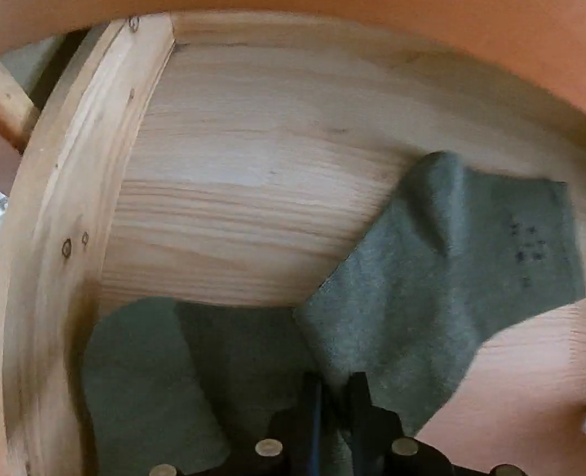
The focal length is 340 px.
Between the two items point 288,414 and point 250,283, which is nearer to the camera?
point 288,414

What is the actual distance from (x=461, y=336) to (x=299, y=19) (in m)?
0.174

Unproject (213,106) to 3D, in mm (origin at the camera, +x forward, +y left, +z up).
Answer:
(145, 37, 61)

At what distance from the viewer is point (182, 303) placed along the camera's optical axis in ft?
0.388

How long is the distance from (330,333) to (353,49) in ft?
0.472

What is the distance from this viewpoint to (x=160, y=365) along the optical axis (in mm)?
111

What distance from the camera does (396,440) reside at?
0.224 feet

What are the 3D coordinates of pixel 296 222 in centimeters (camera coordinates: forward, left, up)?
(13.1, -0.1, 0.6)

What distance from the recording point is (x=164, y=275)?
0.123 metres

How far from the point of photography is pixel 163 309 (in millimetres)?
116

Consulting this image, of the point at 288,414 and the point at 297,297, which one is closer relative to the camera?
the point at 288,414

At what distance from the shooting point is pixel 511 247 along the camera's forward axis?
0.436 feet

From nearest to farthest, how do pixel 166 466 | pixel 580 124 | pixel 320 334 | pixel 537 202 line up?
pixel 166 466
pixel 320 334
pixel 537 202
pixel 580 124

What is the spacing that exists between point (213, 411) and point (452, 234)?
117 mm

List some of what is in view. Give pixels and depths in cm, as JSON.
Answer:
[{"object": "open bottom drawer", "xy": [56, 224], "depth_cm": 10.3}]

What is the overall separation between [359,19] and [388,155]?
0.270ft

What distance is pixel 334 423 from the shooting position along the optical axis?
10.3cm

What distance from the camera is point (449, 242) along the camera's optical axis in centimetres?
12.8
